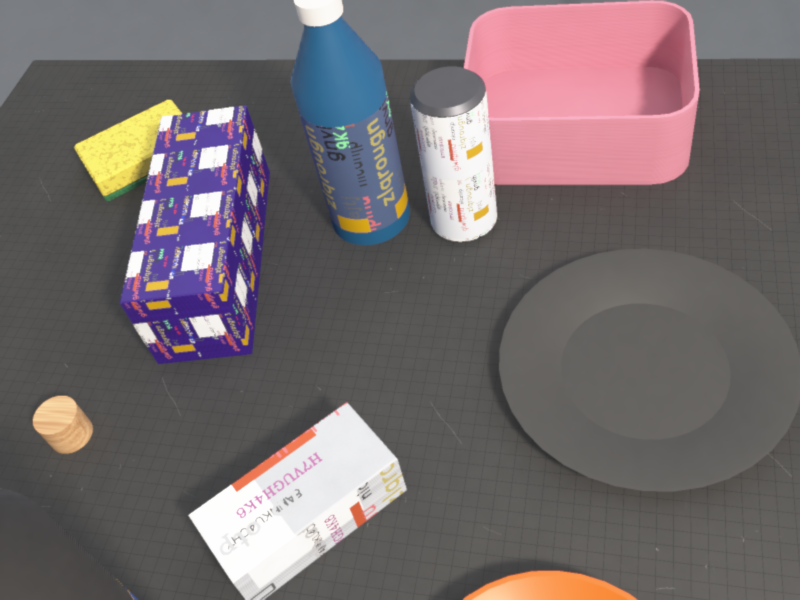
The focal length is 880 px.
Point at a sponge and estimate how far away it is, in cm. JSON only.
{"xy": [124, 151], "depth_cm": 78.9}
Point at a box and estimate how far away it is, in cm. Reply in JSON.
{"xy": [199, 238], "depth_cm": 63.4}
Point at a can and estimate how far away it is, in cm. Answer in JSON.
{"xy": [455, 152], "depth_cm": 62.0}
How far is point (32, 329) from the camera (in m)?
0.706
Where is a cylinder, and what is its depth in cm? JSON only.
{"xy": [63, 424], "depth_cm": 61.0}
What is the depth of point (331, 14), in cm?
56.9
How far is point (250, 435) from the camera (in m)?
0.614
